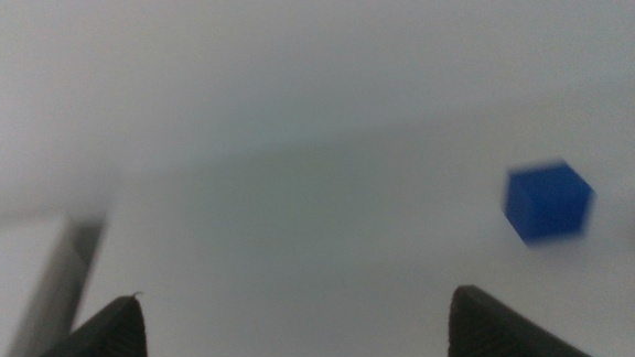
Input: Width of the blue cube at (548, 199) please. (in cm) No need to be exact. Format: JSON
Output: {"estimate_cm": 7}
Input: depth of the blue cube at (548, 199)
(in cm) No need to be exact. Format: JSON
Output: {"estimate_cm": 38}
